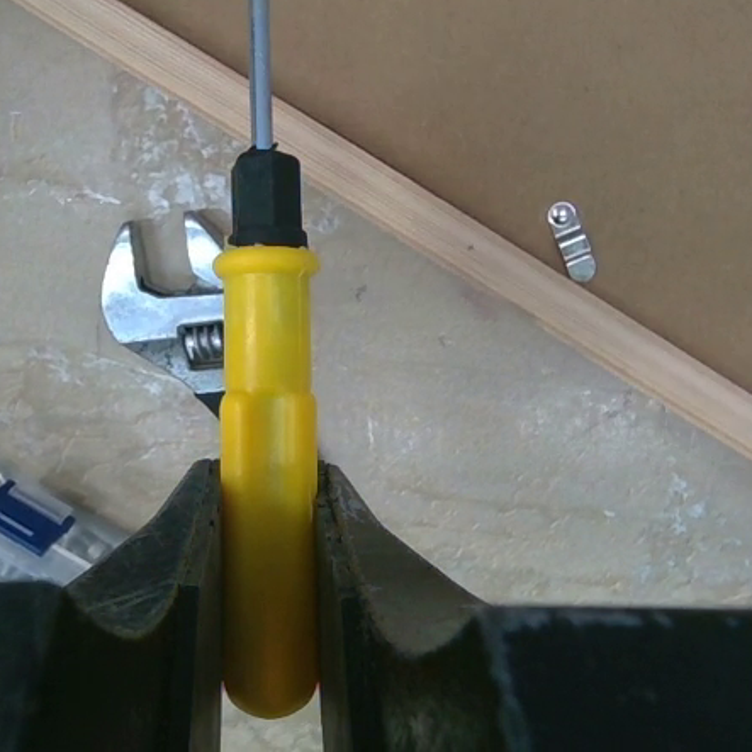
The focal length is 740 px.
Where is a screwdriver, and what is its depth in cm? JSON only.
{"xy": [267, 267], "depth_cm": 12.7}
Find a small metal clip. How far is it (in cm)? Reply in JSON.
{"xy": [572, 241], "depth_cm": 21.1}
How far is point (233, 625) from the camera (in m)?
0.116
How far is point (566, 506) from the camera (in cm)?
23.8
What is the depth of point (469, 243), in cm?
21.5
